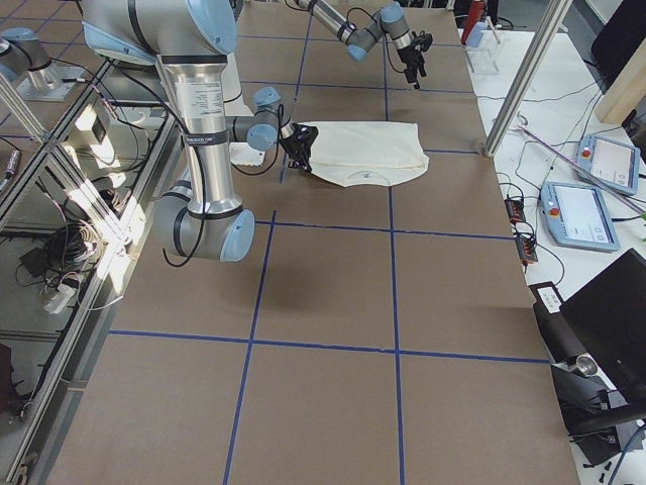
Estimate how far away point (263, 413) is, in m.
0.915
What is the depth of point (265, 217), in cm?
126.6
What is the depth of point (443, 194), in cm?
132.9
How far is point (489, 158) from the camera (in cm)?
141.6
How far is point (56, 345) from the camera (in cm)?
173.8
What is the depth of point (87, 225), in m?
2.019
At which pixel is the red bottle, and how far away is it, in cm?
(473, 15), 198.1 cm
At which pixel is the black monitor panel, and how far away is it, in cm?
(608, 310), 86.5 cm
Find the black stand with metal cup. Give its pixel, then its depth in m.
(601, 425), 0.945 m
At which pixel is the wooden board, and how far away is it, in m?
(627, 92), 1.592 m
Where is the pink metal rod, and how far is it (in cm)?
(582, 168), 150.2 cm
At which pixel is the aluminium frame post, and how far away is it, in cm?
(555, 17), 101.3 cm
